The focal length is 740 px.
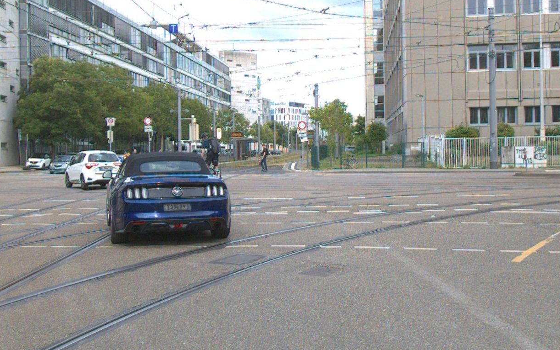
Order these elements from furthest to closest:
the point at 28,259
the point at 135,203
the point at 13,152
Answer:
the point at 13,152
the point at 135,203
the point at 28,259

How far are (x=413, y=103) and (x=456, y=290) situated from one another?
194 feet

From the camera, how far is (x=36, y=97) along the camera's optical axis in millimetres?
69575

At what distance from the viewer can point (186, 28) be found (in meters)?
25.5

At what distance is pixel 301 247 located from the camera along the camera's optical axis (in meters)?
10.6

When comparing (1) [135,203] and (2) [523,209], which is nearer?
(1) [135,203]

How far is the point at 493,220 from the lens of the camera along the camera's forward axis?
548 inches

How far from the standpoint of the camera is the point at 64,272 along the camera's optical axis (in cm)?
875

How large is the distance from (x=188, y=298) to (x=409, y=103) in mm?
60404

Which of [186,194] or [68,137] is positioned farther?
[68,137]

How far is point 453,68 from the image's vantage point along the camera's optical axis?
65.3m

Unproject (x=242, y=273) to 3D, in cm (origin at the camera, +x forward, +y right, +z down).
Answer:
(853, -43, 108)

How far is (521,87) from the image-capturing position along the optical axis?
6478cm

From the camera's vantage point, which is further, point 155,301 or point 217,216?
point 217,216

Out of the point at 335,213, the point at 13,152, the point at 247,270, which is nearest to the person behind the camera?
the point at 247,270

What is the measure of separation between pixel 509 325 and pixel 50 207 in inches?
581

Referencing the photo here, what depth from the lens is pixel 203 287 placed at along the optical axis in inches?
307

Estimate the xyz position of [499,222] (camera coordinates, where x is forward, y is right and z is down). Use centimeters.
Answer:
(1366, 403, 83)

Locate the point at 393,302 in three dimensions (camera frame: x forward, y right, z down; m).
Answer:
(7.16, 1.09, 1.17)

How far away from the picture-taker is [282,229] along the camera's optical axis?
12871mm

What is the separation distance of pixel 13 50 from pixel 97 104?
34.7ft

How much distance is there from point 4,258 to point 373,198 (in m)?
11.3

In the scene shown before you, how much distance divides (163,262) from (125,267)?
477 mm
